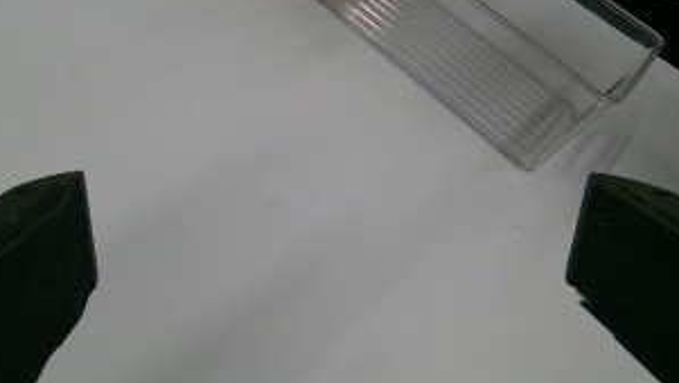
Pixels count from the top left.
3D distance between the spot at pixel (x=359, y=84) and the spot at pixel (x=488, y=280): 15.0 cm
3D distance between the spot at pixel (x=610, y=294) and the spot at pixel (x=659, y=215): 1.7 cm
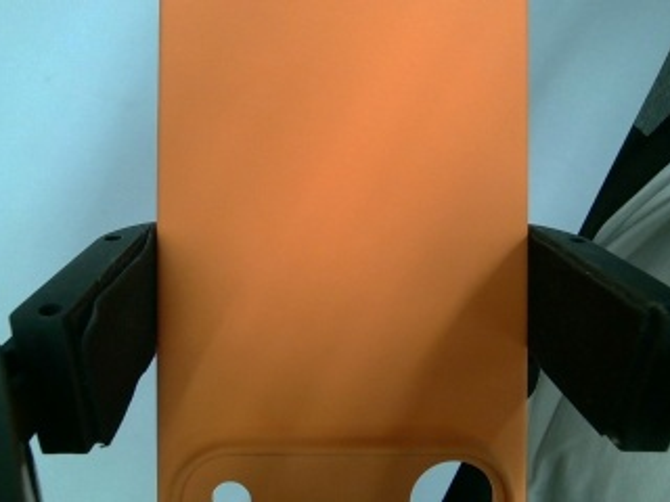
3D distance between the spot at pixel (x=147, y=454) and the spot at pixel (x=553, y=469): 21.8 cm
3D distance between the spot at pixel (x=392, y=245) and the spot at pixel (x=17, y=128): 20.2 cm
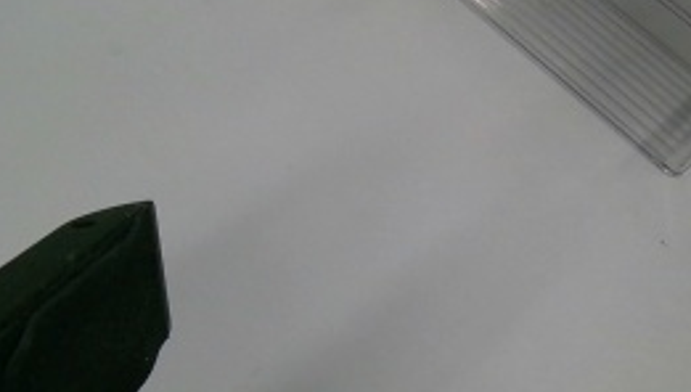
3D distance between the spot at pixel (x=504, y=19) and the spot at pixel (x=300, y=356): 23.4 cm
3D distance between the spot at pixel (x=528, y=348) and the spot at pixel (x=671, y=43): 24.8 cm
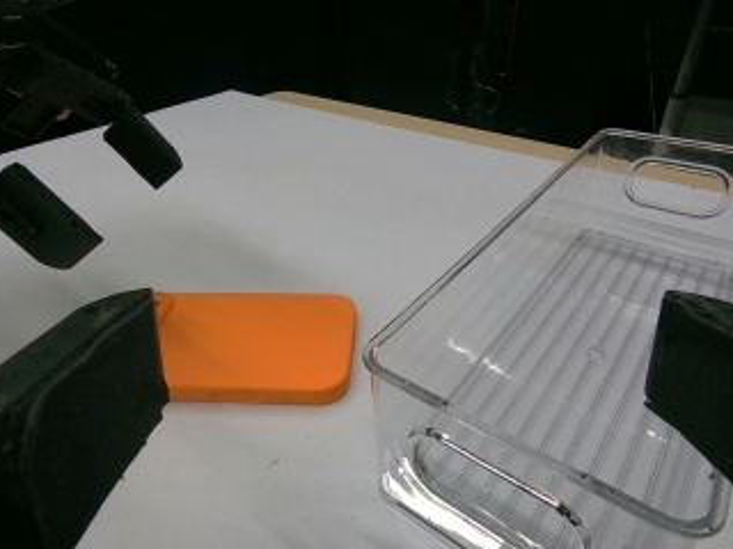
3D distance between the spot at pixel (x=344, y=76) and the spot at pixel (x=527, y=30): 75.8 cm
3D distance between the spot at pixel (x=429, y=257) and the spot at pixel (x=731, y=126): 153.2 cm
